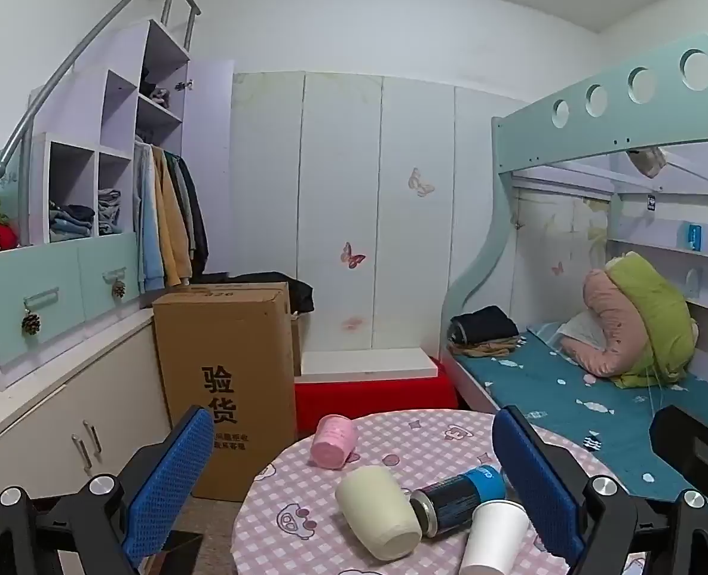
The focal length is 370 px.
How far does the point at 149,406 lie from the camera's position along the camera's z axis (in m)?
1.007

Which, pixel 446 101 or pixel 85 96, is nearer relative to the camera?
pixel 85 96

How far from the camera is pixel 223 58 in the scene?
1.541 meters

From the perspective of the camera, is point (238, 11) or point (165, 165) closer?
point (165, 165)

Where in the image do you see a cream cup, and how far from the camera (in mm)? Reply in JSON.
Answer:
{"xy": [380, 513], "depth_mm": 330}

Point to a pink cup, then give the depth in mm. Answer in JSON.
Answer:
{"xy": [333, 442], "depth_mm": 494}

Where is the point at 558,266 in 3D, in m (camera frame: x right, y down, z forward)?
(1.185, -0.138, 1.897)

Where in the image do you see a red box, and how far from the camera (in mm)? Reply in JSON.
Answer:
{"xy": [377, 394], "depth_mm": 1514}

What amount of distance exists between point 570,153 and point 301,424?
154.3 cm

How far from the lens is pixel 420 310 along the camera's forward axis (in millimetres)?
1880

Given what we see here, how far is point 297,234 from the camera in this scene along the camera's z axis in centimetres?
175.2

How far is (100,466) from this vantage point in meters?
0.672

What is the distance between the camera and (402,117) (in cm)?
169.8

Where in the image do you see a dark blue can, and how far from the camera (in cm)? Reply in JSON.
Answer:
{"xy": [457, 498], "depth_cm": 35.3}

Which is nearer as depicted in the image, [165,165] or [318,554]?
[318,554]

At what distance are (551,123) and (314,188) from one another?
3.671 feet

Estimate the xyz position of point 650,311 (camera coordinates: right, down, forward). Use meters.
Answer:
(1.285, 0.083, 1.206)

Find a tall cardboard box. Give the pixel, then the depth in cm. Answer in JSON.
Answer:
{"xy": [227, 376], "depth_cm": 111.5}

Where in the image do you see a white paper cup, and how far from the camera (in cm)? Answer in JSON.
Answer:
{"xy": [493, 544], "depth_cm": 28.0}

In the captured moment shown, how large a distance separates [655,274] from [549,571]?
5.270ft

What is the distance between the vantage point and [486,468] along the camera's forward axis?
1.306 feet

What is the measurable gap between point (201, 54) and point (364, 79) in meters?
0.872

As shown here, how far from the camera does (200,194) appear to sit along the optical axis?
1592 millimetres
